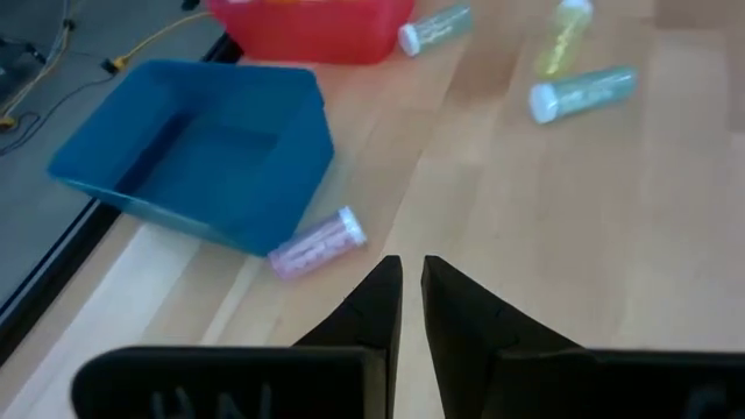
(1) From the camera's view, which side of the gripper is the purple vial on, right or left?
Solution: Left
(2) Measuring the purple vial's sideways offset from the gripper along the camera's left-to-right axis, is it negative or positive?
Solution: Negative
